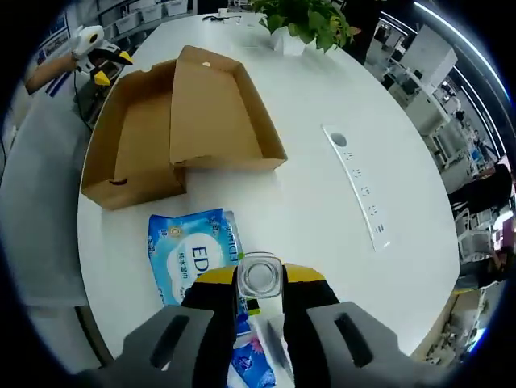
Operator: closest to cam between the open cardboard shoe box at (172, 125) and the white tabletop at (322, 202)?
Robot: The open cardboard shoe box.
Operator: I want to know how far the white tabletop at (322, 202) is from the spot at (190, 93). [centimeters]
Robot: 29.2 centimeters.
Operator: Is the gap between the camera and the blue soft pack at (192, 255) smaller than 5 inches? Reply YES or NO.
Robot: NO.
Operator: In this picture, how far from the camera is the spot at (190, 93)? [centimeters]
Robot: 23.5 centimeters.
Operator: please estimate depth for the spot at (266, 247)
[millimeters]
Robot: 237 millimeters.
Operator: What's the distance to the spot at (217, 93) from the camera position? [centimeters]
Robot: 28.3 centimeters.
